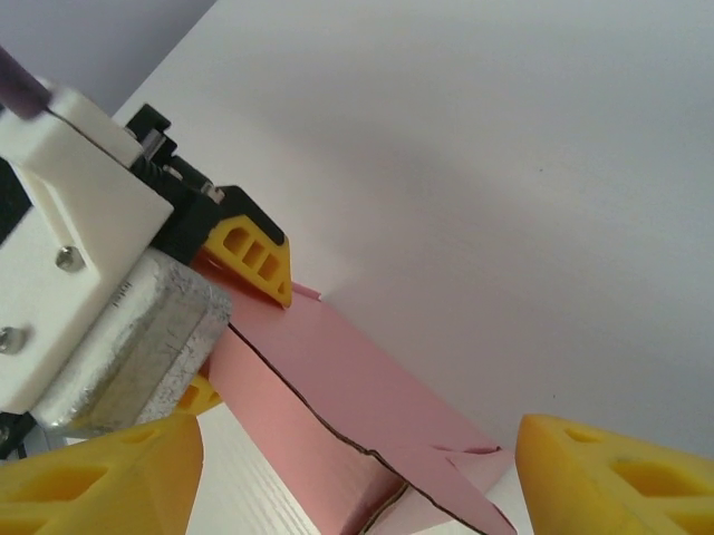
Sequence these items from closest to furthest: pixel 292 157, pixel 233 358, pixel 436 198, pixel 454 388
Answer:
1. pixel 233 358
2. pixel 454 388
3. pixel 436 198
4. pixel 292 157

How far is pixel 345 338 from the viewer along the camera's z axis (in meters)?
0.241

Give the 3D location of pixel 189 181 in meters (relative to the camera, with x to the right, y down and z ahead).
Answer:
(-0.060, -0.030, 0.155)

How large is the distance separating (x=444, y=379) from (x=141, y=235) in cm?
18.0

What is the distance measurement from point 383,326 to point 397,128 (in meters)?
0.166

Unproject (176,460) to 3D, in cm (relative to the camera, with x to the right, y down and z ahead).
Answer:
(-3.4, 3.7, 8.2)

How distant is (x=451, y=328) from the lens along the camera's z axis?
25.2 centimetres

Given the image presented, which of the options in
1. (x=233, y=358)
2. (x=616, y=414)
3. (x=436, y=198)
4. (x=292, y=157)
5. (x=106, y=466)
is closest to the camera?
(x=106, y=466)

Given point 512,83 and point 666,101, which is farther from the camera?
point 512,83

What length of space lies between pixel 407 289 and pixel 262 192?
184mm

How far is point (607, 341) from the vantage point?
0.211 meters

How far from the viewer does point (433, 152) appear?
1.047 feet

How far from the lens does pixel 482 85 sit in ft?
1.071

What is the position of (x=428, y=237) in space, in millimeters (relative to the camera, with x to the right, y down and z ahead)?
(46, -19, 288)

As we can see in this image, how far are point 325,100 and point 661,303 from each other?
32.2 centimetres

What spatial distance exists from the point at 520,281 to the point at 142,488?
0.218 metres

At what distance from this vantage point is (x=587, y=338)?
0.216m

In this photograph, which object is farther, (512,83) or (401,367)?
(512,83)

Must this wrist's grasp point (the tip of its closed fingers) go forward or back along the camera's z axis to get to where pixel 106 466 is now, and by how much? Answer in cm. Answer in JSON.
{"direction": "back", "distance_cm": 2.4}

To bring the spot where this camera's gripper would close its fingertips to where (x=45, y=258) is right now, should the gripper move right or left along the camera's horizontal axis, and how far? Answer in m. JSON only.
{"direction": "left", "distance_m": 0.072}

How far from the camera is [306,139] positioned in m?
0.398

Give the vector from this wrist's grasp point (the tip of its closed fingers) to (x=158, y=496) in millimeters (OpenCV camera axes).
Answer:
(-36, 4, -19)

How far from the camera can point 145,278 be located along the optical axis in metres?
0.106

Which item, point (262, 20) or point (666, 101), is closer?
point (666, 101)

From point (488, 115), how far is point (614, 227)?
0.410 feet

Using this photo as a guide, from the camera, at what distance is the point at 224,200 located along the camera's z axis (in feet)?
0.550

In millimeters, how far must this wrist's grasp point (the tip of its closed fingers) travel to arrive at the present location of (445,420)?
132
